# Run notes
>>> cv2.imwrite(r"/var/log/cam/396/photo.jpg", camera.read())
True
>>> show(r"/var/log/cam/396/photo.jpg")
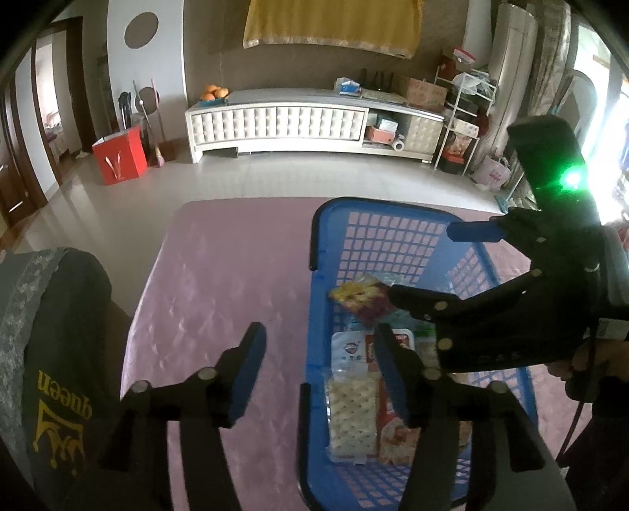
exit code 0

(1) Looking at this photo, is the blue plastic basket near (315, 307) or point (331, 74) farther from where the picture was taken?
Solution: point (331, 74)
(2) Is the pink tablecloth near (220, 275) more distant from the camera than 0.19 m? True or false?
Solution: True.
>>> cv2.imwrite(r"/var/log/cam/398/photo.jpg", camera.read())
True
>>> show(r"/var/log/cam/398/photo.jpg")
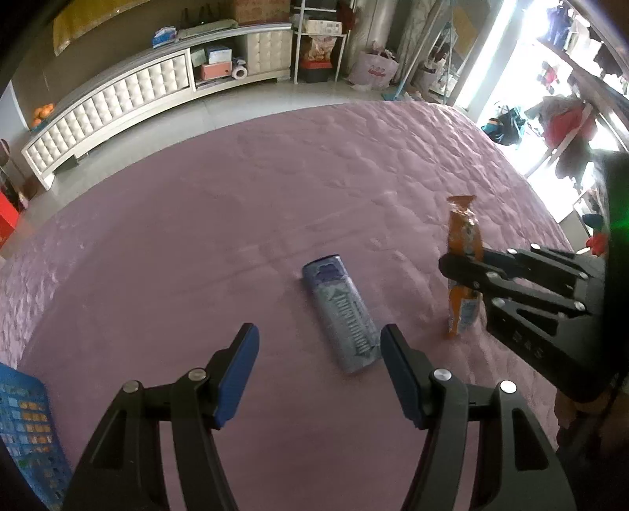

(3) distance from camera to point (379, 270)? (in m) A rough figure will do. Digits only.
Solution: 0.2
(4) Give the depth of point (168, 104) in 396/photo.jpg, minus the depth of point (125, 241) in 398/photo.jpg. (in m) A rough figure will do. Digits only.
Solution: 1.0
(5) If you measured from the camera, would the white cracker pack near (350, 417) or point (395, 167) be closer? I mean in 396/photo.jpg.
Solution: white cracker pack near (350, 417)
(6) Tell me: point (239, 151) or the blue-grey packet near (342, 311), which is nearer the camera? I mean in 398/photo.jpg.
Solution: blue-grey packet near (342, 311)
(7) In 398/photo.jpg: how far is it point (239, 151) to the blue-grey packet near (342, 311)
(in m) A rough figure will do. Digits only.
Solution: 0.2
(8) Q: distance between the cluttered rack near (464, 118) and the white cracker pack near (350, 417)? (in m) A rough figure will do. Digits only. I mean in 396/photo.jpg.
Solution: 1.8
